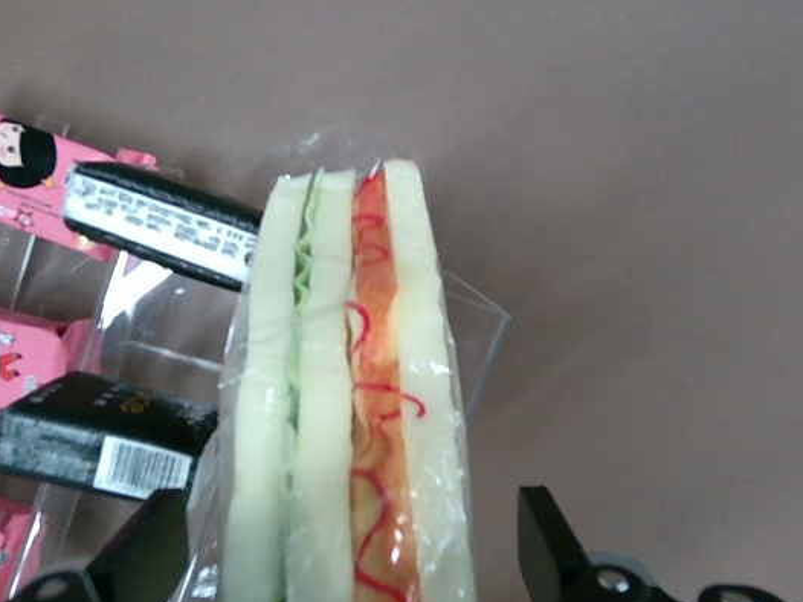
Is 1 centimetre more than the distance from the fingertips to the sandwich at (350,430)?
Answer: no
